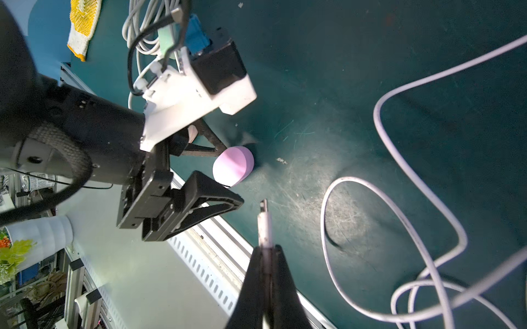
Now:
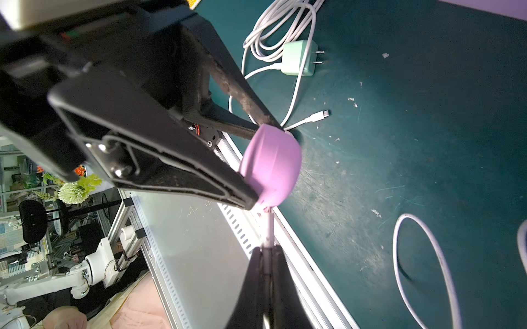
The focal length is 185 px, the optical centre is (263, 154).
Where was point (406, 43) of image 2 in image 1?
out of view
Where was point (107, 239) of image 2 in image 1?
[63, 321]
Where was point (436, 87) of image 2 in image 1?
[285, 14]
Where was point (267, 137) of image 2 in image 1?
moved
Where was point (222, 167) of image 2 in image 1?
moved
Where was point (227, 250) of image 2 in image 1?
[175, 273]
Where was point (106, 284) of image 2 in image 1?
out of view
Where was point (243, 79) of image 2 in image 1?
moved
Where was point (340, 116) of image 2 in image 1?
hidden
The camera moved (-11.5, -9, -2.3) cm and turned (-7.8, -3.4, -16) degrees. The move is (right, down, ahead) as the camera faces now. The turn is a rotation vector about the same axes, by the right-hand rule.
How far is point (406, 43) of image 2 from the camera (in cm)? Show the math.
In image 1: out of view, so can't triangulate
Estimated depth ≈ 21.8 cm
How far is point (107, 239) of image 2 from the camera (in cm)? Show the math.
In image 1: (63, 321)
Lens distortion: small, but non-square pixels can throw off triangulation
Estimated depth ≈ 77.6 cm
